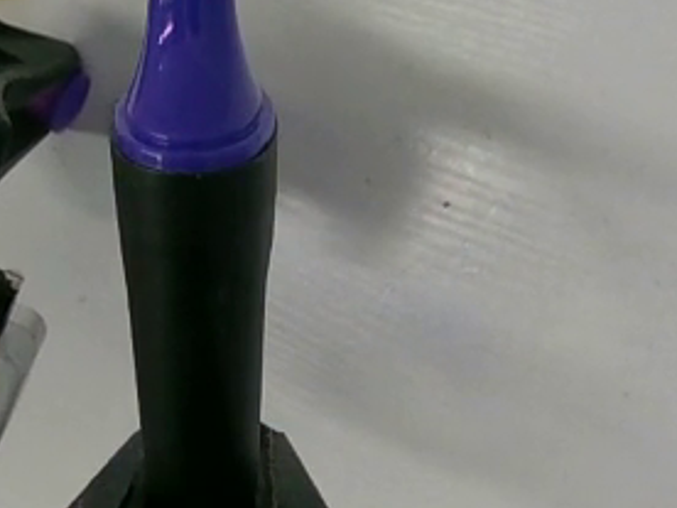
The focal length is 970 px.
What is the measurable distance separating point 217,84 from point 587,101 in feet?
0.717

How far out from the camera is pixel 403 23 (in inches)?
12.11

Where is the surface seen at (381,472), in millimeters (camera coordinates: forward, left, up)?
(352, -15, -80)

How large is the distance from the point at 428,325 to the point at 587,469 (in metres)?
0.069

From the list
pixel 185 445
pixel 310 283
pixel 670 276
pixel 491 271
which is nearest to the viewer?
pixel 185 445

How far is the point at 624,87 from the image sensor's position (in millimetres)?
283

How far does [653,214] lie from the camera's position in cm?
28.7

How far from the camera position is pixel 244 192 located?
9.2 centimetres

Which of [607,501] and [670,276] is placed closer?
[670,276]

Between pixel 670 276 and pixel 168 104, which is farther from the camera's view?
pixel 670 276

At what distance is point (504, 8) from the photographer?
0.293m

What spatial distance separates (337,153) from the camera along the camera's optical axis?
1.078 ft

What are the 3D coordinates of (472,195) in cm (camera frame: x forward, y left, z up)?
(31.1, -4.1, 1.8)

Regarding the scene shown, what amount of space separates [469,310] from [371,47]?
0.090 metres

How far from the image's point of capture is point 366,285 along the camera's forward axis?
1.102ft

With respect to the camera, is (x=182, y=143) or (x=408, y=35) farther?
(x=408, y=35)

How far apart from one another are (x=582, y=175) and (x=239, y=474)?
20.5 cm

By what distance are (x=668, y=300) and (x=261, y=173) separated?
0.225 m

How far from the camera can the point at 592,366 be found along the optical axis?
30.6cm

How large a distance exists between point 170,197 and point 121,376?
327mm

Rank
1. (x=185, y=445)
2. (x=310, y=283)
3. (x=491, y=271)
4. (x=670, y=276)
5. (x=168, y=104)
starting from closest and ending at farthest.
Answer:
(x=168, y=104) < (x=185, y=445) < (x=670, y=276) < (x=491, y=271) < (x=310, y=283)

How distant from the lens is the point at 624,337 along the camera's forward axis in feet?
0.983

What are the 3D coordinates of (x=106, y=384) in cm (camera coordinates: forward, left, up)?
(40.7, 10.1, -5.6)
